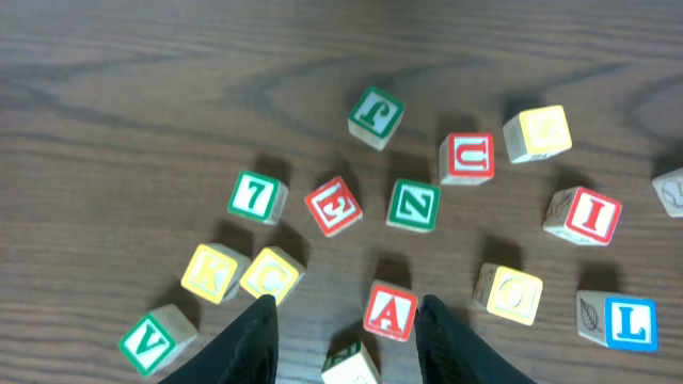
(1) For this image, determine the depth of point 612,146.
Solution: approximately 25.7 cm
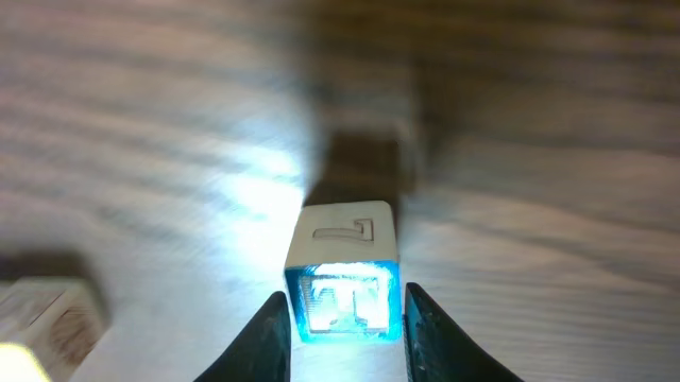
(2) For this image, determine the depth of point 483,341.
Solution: approximately 14.2 cm
